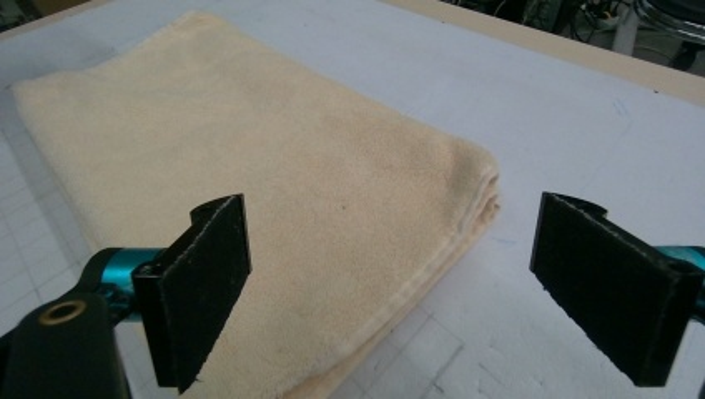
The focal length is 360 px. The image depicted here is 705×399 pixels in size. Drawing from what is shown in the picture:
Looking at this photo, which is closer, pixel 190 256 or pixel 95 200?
pixel 190 256

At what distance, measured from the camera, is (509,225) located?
0.695 ft

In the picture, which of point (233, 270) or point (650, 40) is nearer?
point (233, 270)

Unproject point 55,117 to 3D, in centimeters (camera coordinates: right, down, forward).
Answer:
(-22.1, -6.1, 26.8)

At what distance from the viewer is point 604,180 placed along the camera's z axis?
22.7 cm

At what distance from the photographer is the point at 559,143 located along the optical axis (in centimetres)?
25.0

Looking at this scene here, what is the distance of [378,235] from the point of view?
18.2 cm

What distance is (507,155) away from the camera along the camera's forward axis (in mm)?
247

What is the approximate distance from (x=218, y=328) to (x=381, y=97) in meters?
0.252

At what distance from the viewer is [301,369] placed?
0.455 ft

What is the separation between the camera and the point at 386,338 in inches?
6.91

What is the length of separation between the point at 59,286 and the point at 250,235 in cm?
12.2

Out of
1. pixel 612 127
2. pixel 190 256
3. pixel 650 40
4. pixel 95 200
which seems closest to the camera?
pixel 190 256

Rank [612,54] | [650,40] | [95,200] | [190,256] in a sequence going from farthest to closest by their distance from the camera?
[650,40] → [612,54] → [95,200] → [190,256]

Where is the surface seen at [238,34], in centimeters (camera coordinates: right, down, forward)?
(-10.4, -15.1, 33.0)

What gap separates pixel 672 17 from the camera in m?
0.765

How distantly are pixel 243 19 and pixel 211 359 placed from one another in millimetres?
391

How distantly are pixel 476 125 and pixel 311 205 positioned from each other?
147 millimetres

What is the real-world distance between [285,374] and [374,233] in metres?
0.077

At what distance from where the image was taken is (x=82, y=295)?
0.204ft

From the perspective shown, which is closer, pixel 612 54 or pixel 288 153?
pixel 288 153

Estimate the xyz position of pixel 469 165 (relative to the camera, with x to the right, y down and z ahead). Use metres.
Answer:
(0.062, -0.018, 0.191)

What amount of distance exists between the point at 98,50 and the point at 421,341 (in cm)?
45.1
